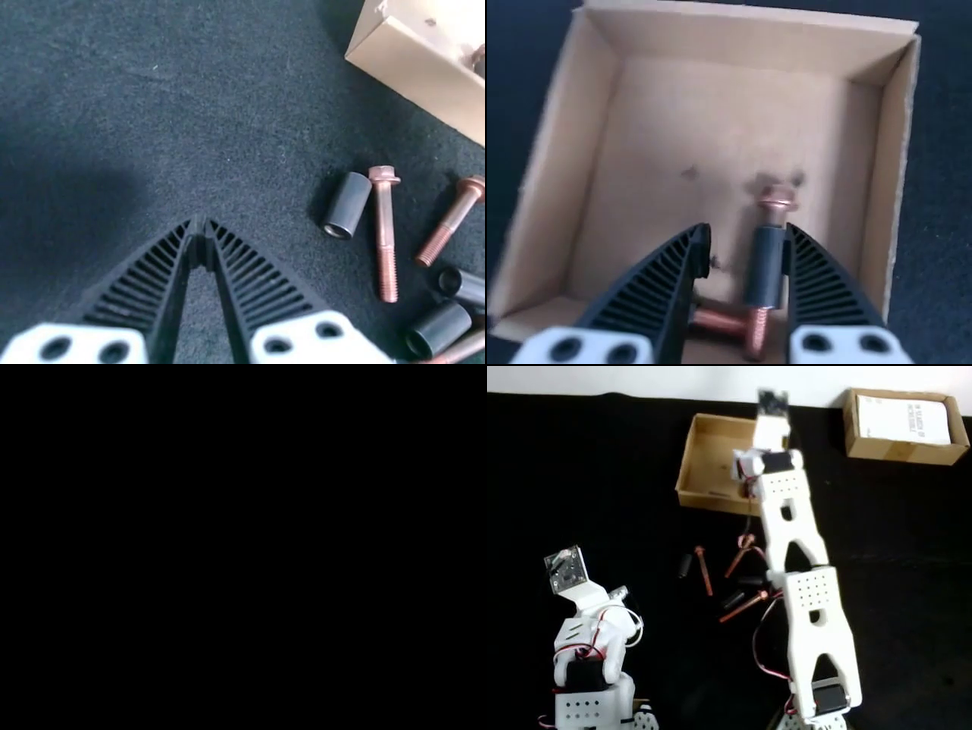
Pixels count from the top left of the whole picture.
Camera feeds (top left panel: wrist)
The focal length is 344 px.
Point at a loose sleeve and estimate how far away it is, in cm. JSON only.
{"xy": [348, 206], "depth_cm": 17.8}
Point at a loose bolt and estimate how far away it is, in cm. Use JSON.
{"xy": [386, 231], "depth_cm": 18.4}
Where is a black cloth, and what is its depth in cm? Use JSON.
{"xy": [115, 91], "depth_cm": 16.8}
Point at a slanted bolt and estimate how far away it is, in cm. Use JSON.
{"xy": [449, 220], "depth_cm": 19.8}
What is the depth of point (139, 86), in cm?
17.2
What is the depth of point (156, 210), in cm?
15.8
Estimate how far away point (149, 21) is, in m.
0.184
